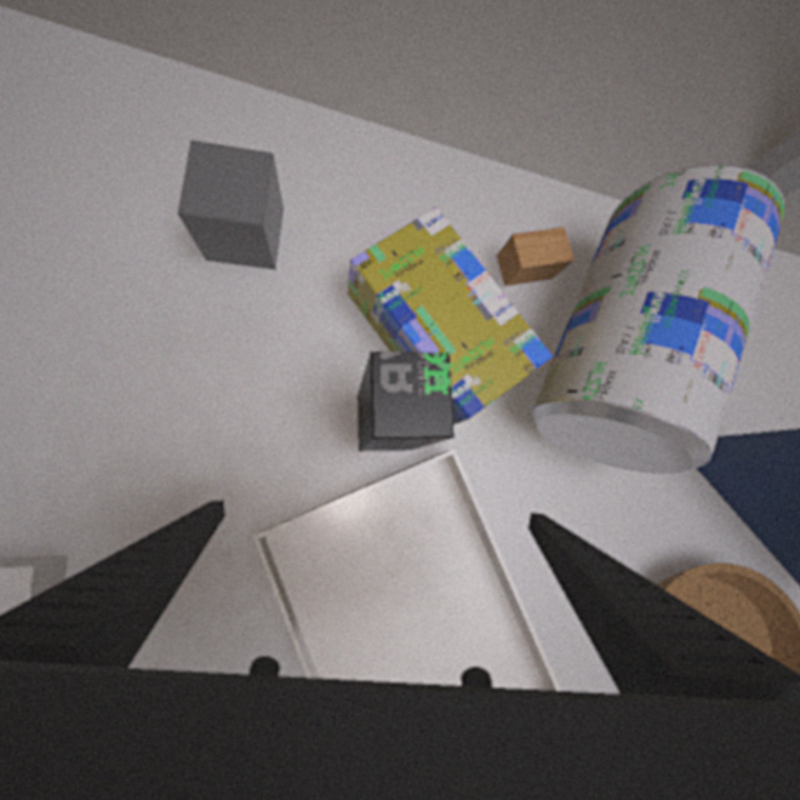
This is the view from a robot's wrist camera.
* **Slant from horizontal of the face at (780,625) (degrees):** 62 degrees
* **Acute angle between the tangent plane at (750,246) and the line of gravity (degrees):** 81 degrees
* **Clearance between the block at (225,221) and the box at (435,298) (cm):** 4 centimeters
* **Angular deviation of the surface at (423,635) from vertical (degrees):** 90 degrees
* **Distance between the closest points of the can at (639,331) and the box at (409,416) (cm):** 5 centimeters
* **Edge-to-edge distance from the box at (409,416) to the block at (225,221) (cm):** 8 centimeters
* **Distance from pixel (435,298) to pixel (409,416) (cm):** 7 centimeters
